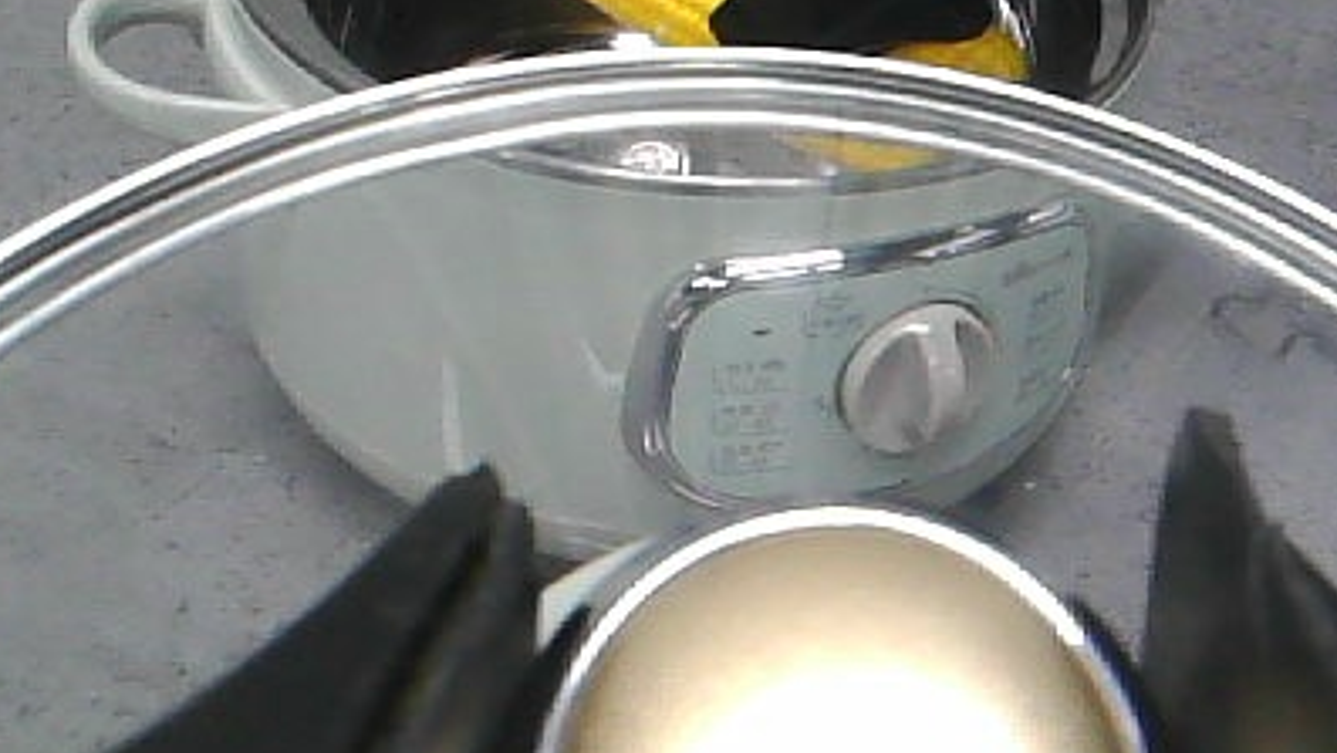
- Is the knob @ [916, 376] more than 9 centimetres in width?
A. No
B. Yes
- A.
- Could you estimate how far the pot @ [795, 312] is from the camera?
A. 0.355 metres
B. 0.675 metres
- A.
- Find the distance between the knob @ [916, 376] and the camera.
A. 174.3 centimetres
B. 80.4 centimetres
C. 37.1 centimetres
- C.
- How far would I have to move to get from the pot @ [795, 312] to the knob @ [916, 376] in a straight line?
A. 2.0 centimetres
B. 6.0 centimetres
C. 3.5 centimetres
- C.
